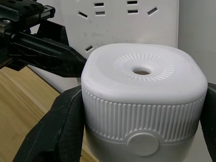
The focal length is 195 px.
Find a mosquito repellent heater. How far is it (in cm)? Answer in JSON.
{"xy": [144, 102], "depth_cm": 7.2}
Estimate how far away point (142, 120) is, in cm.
7.4
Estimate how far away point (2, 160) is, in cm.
32.8
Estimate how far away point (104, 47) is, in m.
0.113
